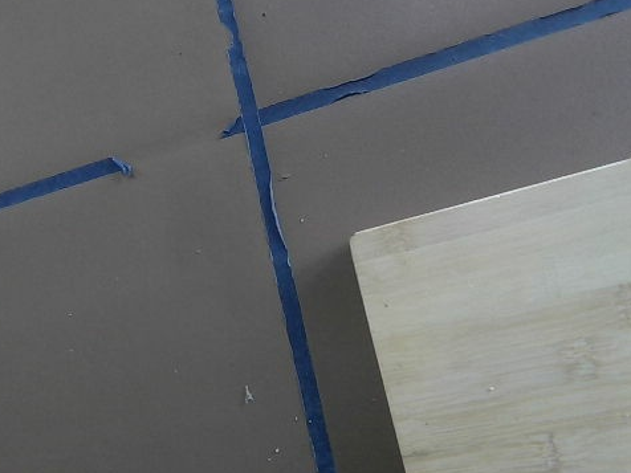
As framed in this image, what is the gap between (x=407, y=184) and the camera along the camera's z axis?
323 mm

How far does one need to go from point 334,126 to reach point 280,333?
0.117 m

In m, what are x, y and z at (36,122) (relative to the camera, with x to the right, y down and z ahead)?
(-0.177, -0.073, 0.384)

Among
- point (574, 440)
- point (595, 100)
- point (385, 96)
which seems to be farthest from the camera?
point (385, 96)

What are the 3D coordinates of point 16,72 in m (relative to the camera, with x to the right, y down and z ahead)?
(-0.194, -0.107, 0.391)

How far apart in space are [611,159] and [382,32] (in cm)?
13.4

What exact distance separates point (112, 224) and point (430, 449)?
0.218m

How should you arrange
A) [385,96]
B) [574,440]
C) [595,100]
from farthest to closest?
[385,96] → [595,100] → [574,440]

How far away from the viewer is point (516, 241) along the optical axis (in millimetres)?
295

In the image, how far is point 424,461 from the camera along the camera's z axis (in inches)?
11.66

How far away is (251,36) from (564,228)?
200 millimetres

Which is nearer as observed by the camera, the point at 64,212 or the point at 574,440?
the point at 574,440

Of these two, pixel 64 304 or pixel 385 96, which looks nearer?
pixel 385 96

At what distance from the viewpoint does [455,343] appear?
0.973ft

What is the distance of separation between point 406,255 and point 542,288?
0.065 metres

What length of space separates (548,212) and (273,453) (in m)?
0.187

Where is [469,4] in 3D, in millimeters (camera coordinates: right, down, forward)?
(81, -122, 323)

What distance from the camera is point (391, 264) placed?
1.007ft

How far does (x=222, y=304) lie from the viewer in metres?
0.343

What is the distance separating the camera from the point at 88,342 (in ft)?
1.187

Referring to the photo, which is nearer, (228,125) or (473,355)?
(473,355)

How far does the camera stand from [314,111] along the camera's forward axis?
0.339 metres

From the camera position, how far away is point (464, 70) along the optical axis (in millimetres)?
321
